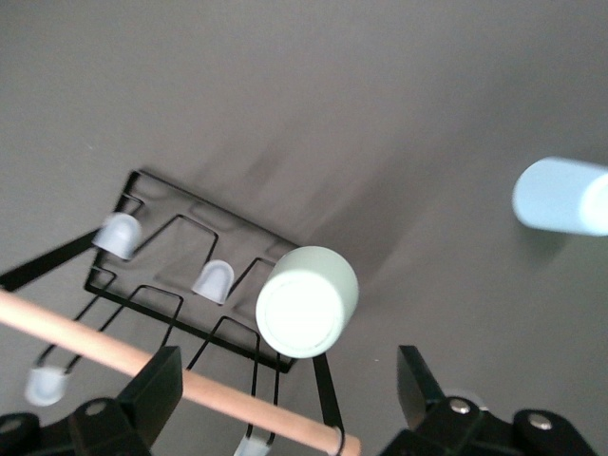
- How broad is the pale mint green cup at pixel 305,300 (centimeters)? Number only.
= 5.8
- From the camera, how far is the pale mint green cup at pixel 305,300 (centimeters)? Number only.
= 22.5
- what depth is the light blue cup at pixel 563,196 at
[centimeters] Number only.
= 33.8
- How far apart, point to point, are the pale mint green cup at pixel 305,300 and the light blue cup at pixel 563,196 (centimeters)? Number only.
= 27.5
